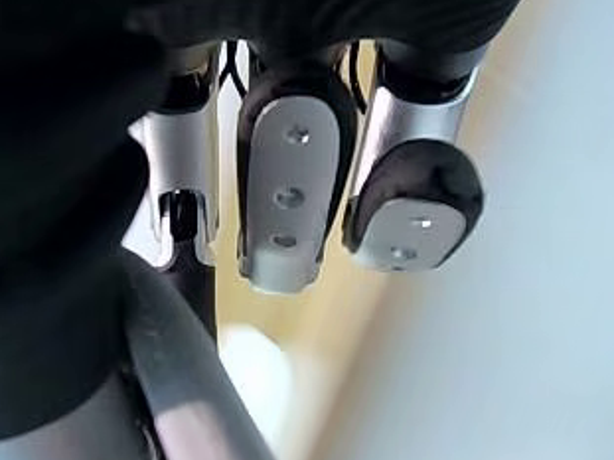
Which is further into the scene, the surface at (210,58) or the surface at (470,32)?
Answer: Probably the surface at (210,58).
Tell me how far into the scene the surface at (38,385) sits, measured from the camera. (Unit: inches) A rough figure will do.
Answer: Somewhere near 3 in.
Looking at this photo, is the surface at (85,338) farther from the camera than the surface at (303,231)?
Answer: No
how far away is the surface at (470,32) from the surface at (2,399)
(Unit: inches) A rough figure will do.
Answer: Approximately 3 in.
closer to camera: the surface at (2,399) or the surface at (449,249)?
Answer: That's the surface at (2,399).
